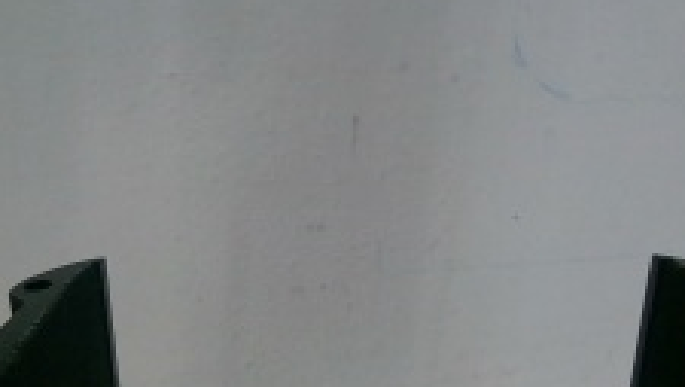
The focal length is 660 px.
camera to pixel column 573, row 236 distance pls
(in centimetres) The camera is 30.5 centimetres from pixel column 573, row 236.
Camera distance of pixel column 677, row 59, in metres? About 0.298 metres.
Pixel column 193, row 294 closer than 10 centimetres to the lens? no
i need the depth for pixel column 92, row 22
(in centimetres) Approximately 22.9 centimetres.
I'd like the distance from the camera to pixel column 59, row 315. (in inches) Its depth is about 3.2 inches.
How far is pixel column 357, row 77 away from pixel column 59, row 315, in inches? 7.6 inches
